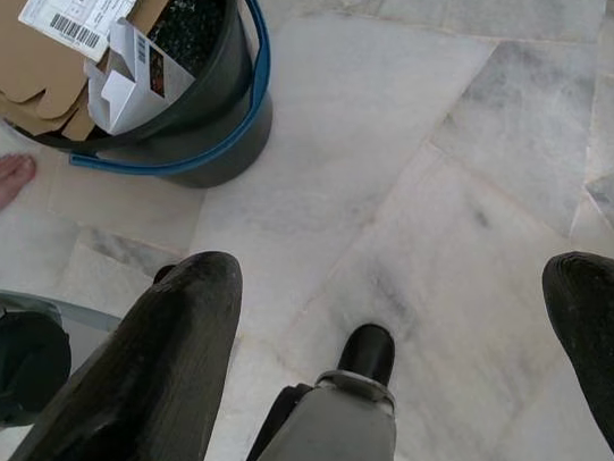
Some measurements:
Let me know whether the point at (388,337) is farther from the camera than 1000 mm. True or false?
False

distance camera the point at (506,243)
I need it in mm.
From the viewpoint of this photo, the point at (506,243) is 683 mm away.

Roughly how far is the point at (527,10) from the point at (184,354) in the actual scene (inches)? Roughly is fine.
The distance from the point at (527,10) to the point at (184,354) is 33 in.

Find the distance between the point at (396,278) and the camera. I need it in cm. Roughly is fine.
The point at (396,278) has a depth from the camera of 70 cm.

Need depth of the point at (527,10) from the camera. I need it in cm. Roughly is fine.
The point at (527,10) sits 72 cm from the camera.

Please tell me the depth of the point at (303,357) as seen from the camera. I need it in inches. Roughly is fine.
From the lens, the point at (303,357) is about 28 in away.

